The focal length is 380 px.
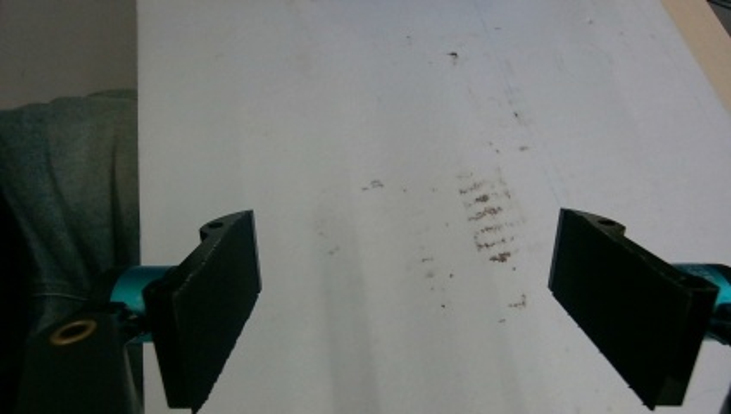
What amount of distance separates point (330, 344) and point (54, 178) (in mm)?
319

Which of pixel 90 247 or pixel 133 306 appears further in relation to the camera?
pixel 90 247

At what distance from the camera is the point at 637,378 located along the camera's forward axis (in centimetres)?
7.3

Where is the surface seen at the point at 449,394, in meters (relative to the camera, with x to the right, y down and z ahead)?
(0.053, 0.119, 0.237)

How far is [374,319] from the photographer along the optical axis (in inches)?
9.73

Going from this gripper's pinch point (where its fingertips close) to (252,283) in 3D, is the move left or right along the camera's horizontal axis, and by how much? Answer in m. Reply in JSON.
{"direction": "left", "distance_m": 0.038}

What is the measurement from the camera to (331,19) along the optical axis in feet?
1.081

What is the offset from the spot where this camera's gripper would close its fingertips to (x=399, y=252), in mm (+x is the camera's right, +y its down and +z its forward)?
(15, 26, 152)

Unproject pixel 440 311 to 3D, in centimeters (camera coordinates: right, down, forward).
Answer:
(5.1, 7.1, 25.4)

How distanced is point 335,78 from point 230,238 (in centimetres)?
25.0

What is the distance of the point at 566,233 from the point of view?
0.094 metres

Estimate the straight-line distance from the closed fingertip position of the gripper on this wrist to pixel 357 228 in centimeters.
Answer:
15.6

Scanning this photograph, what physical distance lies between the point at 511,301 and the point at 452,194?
87 mm

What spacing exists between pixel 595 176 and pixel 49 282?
0.478 metres

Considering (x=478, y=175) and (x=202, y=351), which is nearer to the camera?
(x=202, y=351)

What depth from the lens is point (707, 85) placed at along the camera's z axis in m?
0.355

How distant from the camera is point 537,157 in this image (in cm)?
30.4

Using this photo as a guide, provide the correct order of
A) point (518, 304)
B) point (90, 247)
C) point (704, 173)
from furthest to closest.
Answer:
point (90, 247) > point (704, 173) > point (518, 304)

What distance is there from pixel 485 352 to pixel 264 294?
0.495ft

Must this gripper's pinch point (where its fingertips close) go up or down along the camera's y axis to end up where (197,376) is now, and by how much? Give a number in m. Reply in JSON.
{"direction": "down", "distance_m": 0.025}

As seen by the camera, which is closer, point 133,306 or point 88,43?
point 133,306

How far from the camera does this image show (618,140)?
319mm

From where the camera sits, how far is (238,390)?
22.5 cm

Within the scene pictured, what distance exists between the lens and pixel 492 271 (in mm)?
267

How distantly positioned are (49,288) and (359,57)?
339 millimetres

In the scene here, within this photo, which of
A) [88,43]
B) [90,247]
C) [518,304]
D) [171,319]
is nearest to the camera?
[171,319]

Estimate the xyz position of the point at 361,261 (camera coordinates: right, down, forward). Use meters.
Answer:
(-0.003, 0.038, 0.260)
